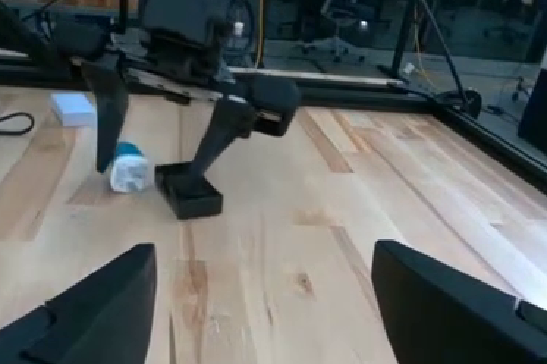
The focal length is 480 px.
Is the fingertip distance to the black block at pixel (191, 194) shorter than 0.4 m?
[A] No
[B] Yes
B
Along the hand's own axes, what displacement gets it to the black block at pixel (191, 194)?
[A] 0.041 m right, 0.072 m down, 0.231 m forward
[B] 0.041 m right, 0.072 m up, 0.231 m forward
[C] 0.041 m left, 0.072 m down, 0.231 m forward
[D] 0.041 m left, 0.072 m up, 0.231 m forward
C
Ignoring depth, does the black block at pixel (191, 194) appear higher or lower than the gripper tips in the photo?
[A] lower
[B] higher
B
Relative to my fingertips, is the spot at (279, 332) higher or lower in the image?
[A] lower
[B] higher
A
